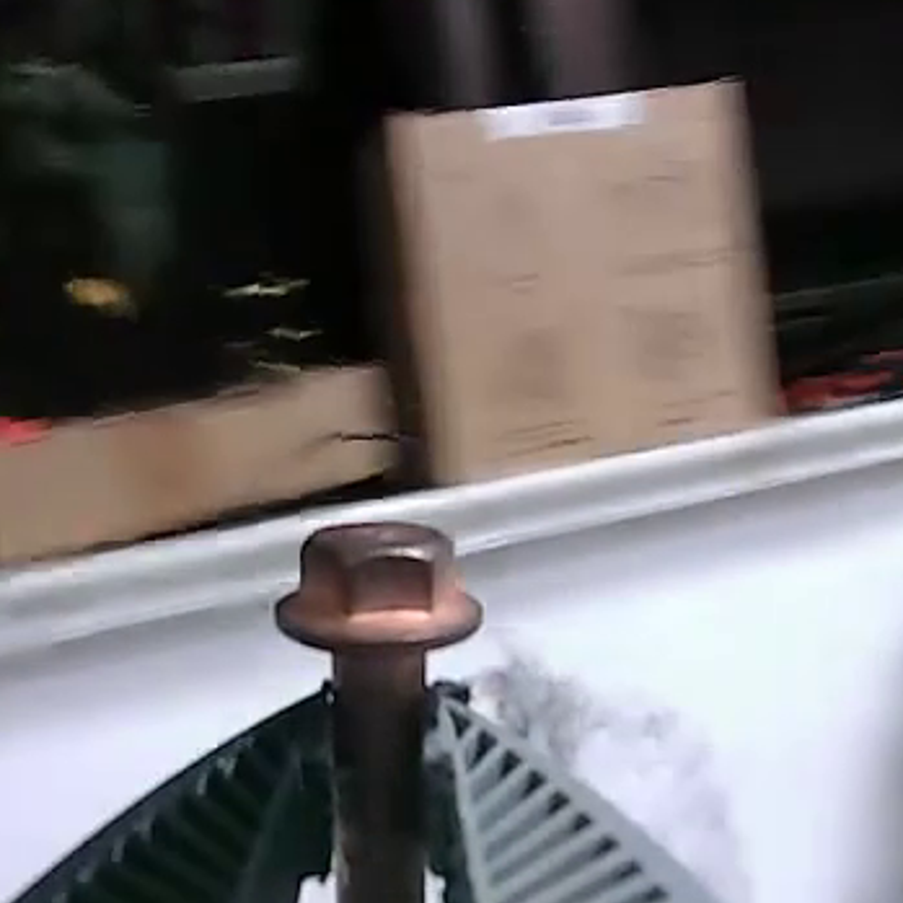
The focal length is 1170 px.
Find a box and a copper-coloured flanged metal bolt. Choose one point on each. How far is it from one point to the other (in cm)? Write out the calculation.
Box: at (575, 267), depth ≈ 61.0 cm
Copper-coloured flanged metal bolt: at (379, 598), depth ≈ 12.2 cm
Difference in the image plane ≈ 18.0 cm
Depth difference = 61.0 - 12.2 = 48.8 cm
Straight-line distance = √(difference in the image plane² + depth difference²) = √(18.0² + 48.8²) = 52.0 cm
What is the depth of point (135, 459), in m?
0.580
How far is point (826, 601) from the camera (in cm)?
70.5
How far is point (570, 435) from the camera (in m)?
0.604
